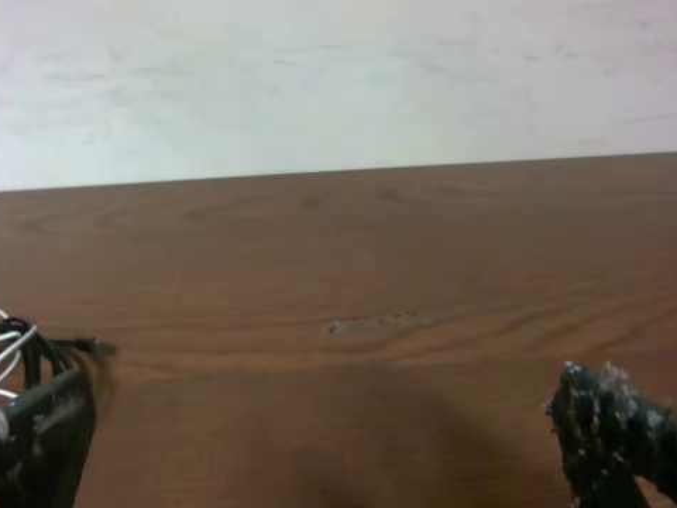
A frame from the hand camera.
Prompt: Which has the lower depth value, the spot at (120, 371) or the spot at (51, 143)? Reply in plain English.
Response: Looking at the spot at (120, 371) and the spot at (51, 143), the camera sits closer to the spot at (120, 371).

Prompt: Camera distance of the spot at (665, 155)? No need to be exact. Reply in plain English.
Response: The z-distance from the camera to the spot at (665, 155) is 0.62 meters.

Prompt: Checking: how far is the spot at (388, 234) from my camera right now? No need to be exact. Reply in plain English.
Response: In this image, the depth of the spot at (388, 234) is roughly 0.47 meters.

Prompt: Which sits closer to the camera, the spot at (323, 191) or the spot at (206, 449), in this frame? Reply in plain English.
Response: Between the spot at (323, 191) and the spot at (206, 449), the one that comes first in depth is the spot at (206, 449).

